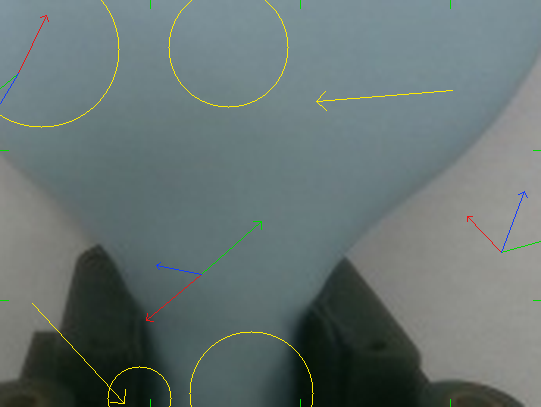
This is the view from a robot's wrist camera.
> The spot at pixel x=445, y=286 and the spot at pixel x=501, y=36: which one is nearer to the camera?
The spot at pixel x=501, y=36
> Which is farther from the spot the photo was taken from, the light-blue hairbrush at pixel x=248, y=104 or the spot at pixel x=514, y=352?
The spot at pixel x=514, y=352
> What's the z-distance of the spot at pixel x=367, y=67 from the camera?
7.9 cm
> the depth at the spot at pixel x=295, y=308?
8.6 cm
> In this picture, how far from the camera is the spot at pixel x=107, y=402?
7.2 cm
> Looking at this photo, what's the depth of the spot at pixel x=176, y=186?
8.0 cm
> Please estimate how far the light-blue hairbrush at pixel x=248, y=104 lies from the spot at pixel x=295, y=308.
2.6 cm
